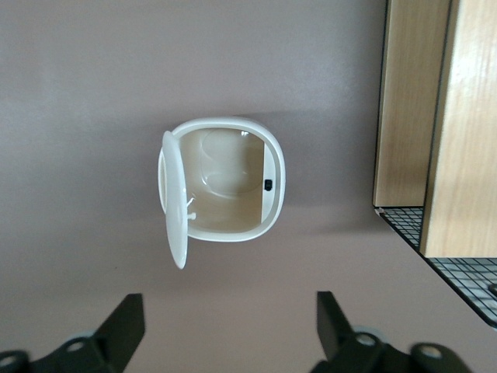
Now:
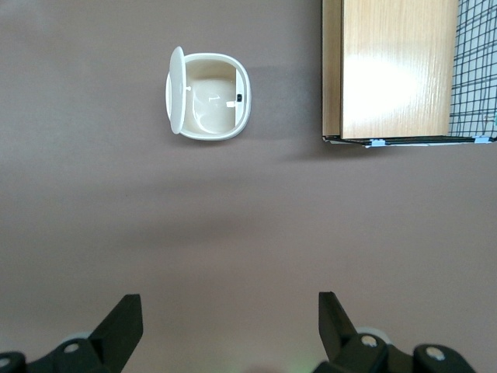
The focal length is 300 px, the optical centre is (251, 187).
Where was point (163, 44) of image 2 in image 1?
[157, 77]
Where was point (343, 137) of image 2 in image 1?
[430, 255]
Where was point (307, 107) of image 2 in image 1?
[357, 166]
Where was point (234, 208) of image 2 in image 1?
[253, 288]
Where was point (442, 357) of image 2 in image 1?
on the gripper
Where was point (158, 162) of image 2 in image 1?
[155, 230]
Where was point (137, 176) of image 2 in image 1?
[128, 246]
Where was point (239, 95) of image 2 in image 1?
[268, 181]
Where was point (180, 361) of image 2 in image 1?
out of view
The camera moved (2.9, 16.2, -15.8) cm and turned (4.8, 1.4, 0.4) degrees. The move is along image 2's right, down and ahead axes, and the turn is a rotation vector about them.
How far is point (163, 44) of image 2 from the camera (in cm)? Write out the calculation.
Match in image 1: (157, 77)
Lens distortion: small
Without the rotation = (157, 77) rotated by (-4.8, -1.4, -0.4) degrees = (151, 105)
Parallax in y = 105 − 44 = 61 px
Pixels from centre = 105 − 187 = -82 px
Depth = (focal length × move down − pixels from centre × move ahead) ÷ parallax = (300 × 16.2 − (-82) × (-15.8)) ÷ 61 = (4860 − 1295.6) ÷ 61 = 3564.4 ÷ 61 = 58.4 cm
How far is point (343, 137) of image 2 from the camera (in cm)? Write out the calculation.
Match in image 1: (430, 255)
Lens distortion: small
Without the rotation = (430, 255) rotated by (-4.8, -1.4, -0.4) degrees = (425, 280)
Parallax in y = 280 − 137 = 143 px
Pixels from centre = 280 − 187 = 93 px
Depth = (focal length × move down − pixels from centre × move ahead) ÷ parallax = (300 × 16.2 − 93 × (-15.8)) ÷ 143 = (4860 − (-1469.4)) ÷ 143 = 6329.4 ÷ 143 = 44.3 cm
